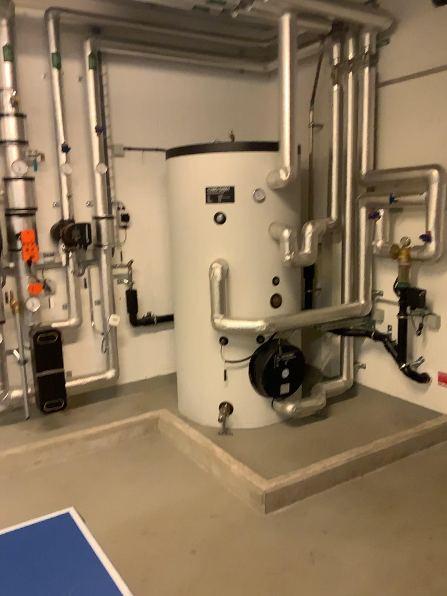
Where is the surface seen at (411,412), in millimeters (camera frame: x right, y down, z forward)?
(1354, 825, 3806)

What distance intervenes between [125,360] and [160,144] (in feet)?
5.94

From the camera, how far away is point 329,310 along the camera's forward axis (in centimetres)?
370

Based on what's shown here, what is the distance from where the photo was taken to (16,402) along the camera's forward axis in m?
3.98

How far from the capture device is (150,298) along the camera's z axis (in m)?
4.53

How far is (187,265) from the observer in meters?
3.69

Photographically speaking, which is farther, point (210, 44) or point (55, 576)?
point (210, 44)

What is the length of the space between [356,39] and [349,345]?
7.26 feet

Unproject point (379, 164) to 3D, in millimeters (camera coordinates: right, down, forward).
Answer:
(1130, -972, 3819)

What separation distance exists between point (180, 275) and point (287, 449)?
1.40 m

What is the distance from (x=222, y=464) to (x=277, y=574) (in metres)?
0.89

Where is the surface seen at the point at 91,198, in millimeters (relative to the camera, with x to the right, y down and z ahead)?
(-1018, -762, 4059)

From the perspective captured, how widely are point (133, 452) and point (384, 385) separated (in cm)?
192

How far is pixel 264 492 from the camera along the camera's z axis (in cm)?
277

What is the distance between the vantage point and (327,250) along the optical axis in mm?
4183

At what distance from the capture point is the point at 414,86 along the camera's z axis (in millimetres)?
3475

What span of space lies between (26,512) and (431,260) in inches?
113

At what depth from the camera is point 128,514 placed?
275cm

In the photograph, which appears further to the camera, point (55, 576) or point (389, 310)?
point (389, 310)

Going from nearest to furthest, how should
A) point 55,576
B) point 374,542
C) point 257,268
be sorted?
point 55,576
point 374,542
point 257,268

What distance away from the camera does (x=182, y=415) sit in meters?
3.94

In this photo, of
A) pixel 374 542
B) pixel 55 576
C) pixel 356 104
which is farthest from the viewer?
pixel 356 104

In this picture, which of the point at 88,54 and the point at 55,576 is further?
the point at 88,54
